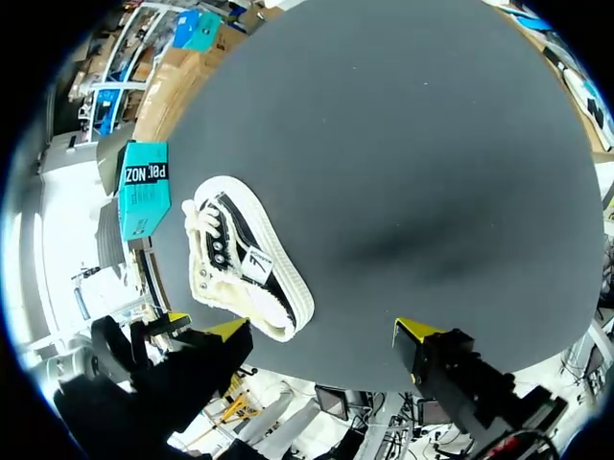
Estimate the camera's range to the surface at column 436, row 264. (Unit: metres) Digits only. 0.174
Which has the larger distance to the camera, the surface at column 299, row 71 or the surface at column 420, row 343? surface at column 299, row 71
the surface at column 224, row 174 vs the surface at column 289, row 183, which is further away surface at column 224, row 174
Which is closest to the camera between the surface at column 352, row 166 and the surface at column 251, row 173? surface at column 352, row 166
